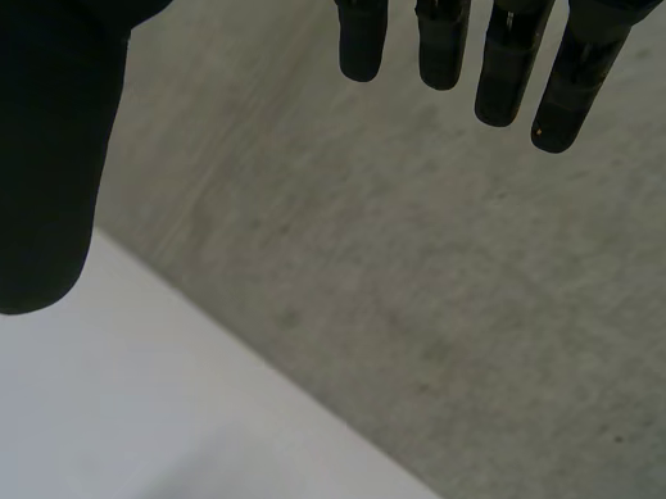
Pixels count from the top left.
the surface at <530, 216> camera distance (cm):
63
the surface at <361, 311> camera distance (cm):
68
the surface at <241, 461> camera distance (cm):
48
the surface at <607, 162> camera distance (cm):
60
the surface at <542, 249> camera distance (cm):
63
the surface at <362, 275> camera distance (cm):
68
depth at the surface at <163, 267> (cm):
73
